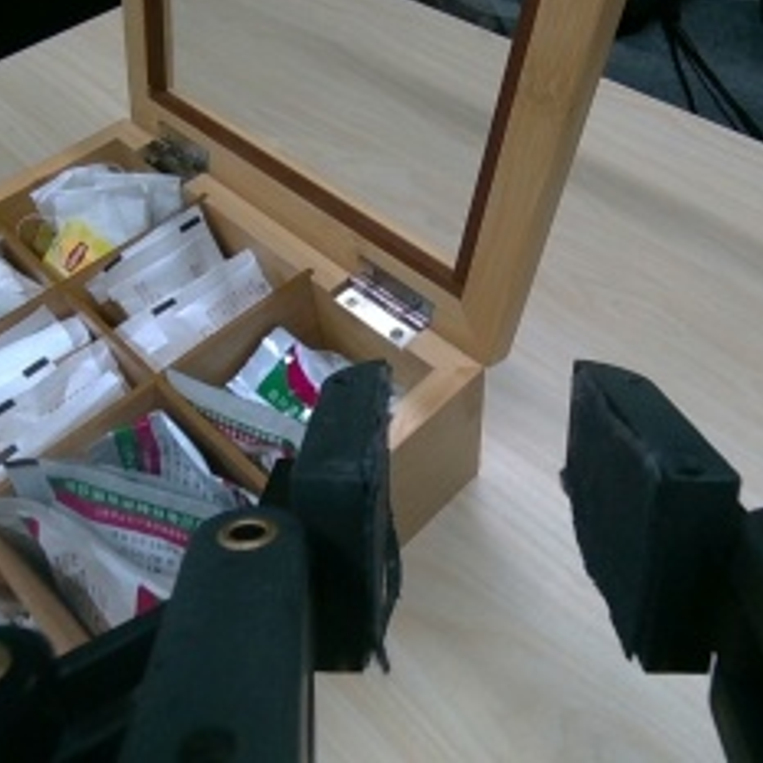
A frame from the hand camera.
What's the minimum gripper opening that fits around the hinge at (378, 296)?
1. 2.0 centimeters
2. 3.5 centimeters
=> 1. 2.0 centimeters
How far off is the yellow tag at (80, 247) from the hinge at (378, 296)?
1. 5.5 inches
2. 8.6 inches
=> 1. 5.5 inches
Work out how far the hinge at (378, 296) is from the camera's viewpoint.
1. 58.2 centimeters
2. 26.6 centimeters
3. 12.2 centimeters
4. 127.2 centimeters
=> 2. 26.6 centimeters
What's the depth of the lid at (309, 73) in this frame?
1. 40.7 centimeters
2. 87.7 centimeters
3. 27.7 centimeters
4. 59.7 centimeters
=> 3. 27.7 centimeters
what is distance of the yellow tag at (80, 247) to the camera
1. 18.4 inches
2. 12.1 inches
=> 2. 12.1 inches
